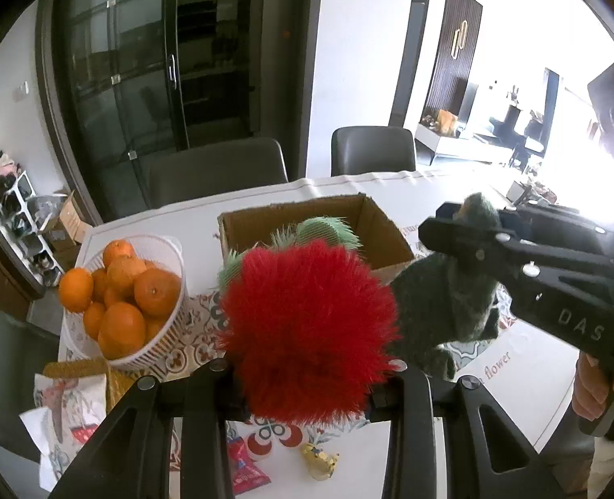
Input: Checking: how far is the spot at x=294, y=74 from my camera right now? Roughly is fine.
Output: 124 centimeters
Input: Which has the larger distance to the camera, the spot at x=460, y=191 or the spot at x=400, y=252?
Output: the spot at x=460, y=191
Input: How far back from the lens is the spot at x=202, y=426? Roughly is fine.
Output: 5 centimeters
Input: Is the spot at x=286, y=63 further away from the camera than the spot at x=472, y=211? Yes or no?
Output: yes
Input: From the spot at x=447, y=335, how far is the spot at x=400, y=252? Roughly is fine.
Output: 21 centimeters
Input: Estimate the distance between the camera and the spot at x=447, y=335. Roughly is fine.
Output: 13 centimeters
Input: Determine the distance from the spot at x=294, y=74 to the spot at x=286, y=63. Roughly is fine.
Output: 9 centimeters
